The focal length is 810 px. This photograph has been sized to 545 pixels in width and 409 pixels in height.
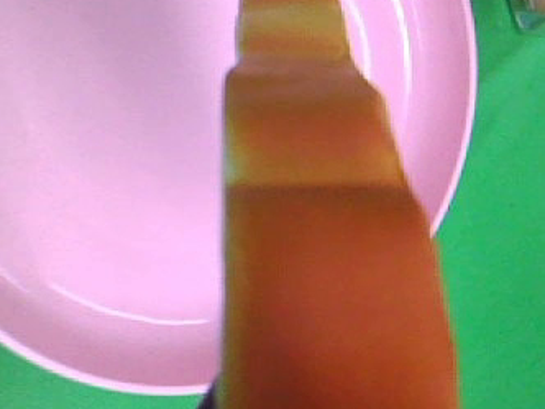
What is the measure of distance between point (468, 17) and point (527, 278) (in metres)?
0.143

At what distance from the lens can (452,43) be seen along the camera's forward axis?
31.3 centimetres

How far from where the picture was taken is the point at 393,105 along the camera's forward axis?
1.071 feet

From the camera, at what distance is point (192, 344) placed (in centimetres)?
29.8

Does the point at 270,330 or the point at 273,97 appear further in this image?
the point at 273,97

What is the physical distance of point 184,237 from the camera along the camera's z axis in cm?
30.4

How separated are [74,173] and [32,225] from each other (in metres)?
0.023

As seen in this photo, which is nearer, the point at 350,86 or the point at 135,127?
the point at 350,86

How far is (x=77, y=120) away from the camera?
28.0 centimetres

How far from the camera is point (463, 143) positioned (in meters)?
0.318

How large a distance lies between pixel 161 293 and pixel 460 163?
127 mm

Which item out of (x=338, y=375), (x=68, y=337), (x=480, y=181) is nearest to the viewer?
(x=338, y=375)

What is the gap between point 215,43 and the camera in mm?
296

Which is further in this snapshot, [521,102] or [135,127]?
[521,102]

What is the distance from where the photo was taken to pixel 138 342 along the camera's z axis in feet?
0.949

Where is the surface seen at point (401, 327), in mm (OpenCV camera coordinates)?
(10, 10, 63)

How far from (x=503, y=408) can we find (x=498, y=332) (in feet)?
0.135

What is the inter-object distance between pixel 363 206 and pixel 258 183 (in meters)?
0.011

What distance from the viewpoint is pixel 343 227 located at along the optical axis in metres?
0.069

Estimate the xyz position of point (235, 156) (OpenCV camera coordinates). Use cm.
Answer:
(-0.4, -0.5, 8.2)

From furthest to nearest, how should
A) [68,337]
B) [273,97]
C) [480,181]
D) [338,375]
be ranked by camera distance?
[480,181]
[68,337]
[273,97]
[338,375]

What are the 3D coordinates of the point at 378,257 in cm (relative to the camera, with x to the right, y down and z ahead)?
(0.9, 0.4, 6.6)
